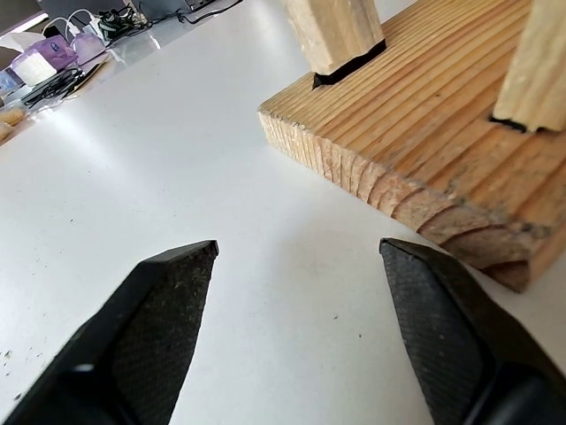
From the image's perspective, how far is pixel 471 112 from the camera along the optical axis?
108 millimetres

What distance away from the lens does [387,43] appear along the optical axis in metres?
0.174

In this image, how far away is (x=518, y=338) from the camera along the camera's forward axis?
0.175 ft

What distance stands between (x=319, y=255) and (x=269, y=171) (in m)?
0.071

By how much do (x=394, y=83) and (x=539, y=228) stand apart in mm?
102

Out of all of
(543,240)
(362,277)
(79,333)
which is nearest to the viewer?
(79,333)

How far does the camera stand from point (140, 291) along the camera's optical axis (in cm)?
6.1

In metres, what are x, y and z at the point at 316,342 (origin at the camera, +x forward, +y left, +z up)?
(0.092, -0.009, -0.039)

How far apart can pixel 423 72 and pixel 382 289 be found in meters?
0.117

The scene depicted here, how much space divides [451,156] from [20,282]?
24.2 cm

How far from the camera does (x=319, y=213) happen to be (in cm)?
12.9

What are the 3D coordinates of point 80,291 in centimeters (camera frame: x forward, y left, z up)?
(14.3, 11.2, -3.3)

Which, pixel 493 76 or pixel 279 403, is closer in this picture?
pixel 279 403

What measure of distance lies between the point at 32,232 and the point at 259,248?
0.636 ft

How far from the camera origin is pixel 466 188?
3.43 inches

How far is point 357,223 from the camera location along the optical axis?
0.391 feet

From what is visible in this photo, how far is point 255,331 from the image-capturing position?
100mm

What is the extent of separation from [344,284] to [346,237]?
2.2 cm

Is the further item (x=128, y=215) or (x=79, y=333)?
(x=128, y=215)

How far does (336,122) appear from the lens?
0.134 m

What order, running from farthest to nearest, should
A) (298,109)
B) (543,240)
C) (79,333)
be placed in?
1. (298,109)
2. (543,240)
3. (79,333)

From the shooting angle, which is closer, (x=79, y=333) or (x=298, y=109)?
(x=79, y=333)

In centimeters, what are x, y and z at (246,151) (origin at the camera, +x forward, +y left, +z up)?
(18.2, 3.0, 5.3)
